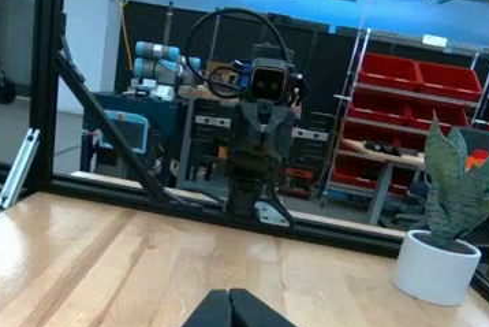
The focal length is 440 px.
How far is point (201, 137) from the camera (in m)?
0.660
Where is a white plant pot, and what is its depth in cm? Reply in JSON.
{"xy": [433, 271], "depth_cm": 56.7}
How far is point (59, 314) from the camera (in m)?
0.424
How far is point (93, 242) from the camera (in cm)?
59.8
